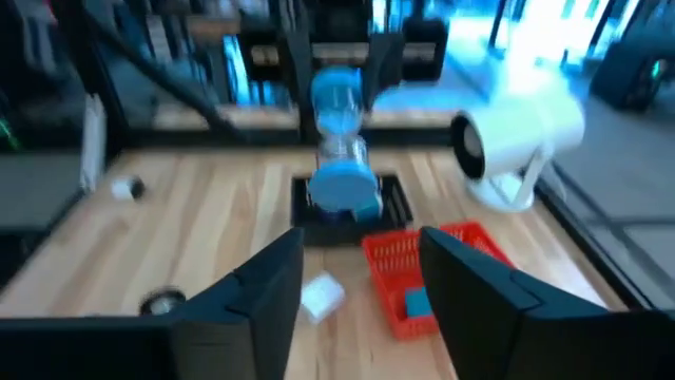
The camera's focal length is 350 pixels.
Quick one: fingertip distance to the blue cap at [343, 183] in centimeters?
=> around 10 cm
